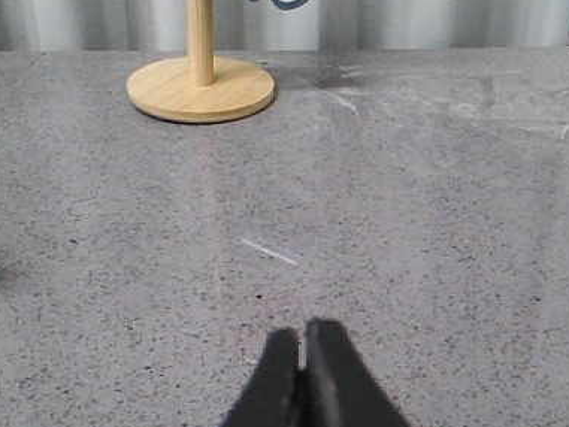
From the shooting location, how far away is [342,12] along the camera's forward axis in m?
0.742

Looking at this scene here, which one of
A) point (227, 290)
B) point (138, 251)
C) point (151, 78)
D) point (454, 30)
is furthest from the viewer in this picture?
point (454, 30)

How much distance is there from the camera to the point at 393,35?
29.79 inches

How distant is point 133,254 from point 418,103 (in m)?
0.299

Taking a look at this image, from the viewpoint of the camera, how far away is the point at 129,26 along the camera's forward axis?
75.3cm

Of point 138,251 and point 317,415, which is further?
point 138,251

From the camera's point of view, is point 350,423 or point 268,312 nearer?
point 350,423

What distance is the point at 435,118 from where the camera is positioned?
0.583 metres

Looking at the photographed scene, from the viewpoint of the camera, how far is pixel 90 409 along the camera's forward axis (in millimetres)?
319

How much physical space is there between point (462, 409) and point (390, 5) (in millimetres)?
522

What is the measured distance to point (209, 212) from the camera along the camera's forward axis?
45.9 cm

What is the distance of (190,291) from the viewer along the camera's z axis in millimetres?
389

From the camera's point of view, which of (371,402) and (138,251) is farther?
(138,251)

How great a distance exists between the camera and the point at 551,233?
0.432 m

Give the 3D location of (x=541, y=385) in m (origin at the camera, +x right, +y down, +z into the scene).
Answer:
(0.114, 0.076, 0.325)

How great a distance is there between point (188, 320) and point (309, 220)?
0.375 feet

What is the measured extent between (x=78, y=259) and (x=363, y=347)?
172mm

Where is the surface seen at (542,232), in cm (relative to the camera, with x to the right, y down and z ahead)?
(15.5, 1.1, 43.4)

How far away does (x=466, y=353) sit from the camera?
0.344 m

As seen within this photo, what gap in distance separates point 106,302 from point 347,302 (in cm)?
12.4

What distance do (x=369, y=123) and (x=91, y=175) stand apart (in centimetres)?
21.8

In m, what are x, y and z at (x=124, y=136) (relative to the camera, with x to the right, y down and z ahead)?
(-0.121, -0.059, 0.559)

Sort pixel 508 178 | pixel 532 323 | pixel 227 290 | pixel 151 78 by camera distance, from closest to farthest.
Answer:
pixel 532 323 → pixel 227 290 → pixel 508 178 → pixel 151 78
